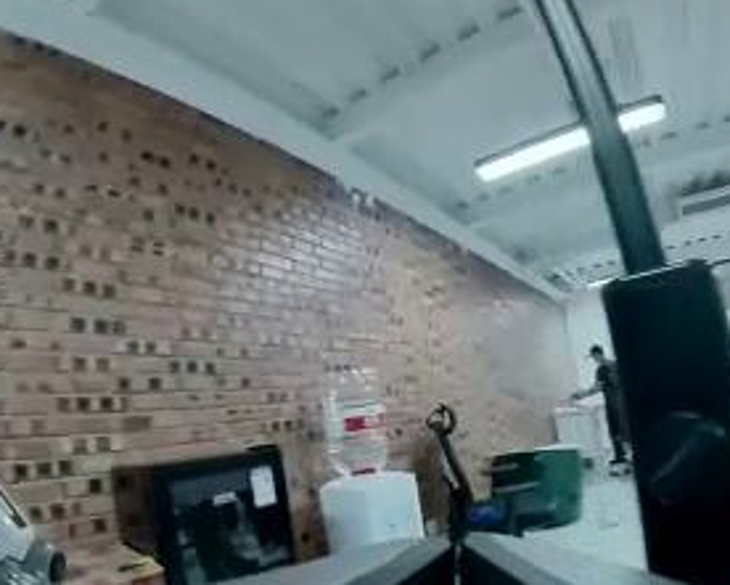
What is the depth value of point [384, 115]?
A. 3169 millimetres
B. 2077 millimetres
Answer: B
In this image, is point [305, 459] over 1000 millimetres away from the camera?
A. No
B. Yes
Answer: B
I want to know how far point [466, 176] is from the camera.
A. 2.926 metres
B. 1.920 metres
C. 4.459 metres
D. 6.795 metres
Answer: A
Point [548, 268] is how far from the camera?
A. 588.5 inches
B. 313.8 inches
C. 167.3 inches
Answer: C
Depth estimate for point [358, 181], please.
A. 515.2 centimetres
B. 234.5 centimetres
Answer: B
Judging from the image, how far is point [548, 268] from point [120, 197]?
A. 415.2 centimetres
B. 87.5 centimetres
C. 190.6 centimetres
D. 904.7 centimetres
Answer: A
